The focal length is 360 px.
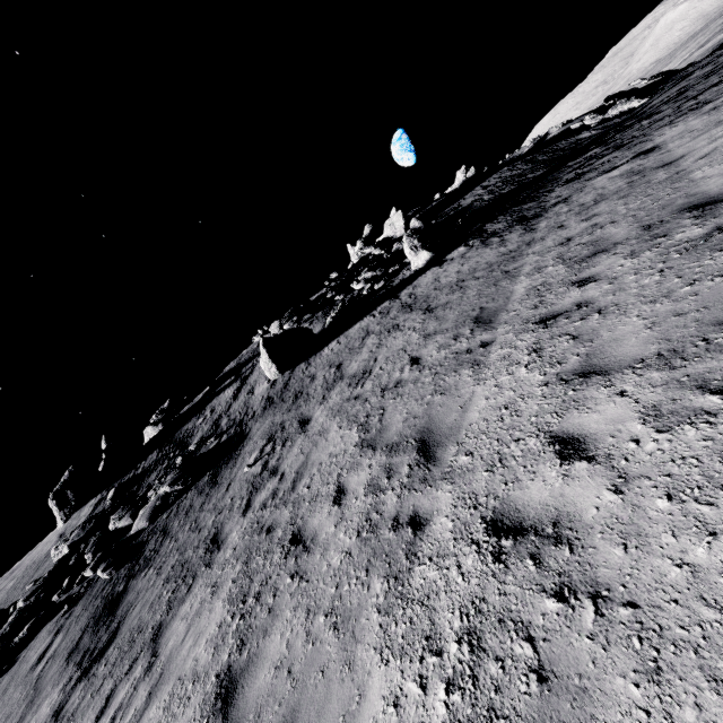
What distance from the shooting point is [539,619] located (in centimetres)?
254

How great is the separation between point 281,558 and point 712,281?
23.2 ft

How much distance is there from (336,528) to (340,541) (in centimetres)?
39

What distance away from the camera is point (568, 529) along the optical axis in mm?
2922

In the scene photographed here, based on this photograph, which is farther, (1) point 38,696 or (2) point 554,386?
(1) point 38,696

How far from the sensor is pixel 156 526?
12641mm

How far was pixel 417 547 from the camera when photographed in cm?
418

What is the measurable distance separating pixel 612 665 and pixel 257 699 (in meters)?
3.83

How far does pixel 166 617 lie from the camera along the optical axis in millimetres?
7711

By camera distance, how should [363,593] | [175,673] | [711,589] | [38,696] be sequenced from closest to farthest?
[711,589] < [363,593] < [175,673] < [38,696]

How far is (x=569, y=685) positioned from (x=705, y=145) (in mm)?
10638

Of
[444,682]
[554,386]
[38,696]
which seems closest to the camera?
[444,682]

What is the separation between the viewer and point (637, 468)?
2898mm

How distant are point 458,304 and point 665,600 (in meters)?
9.22

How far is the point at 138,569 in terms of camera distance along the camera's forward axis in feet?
35.8

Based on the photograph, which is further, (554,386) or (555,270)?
(555,270)

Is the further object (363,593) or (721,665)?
(363,593)

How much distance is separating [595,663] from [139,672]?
322 inches

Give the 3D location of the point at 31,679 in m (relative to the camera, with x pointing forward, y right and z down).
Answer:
(9.62, -8.79, 8.46)

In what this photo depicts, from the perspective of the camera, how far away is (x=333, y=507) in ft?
20.7

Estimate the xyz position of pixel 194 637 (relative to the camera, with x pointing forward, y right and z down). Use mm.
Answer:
(6094, -2809, 4656)

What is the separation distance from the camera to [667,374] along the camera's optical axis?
3.41 meters

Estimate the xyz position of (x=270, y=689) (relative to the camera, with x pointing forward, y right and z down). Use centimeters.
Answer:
(400, -101, 363)
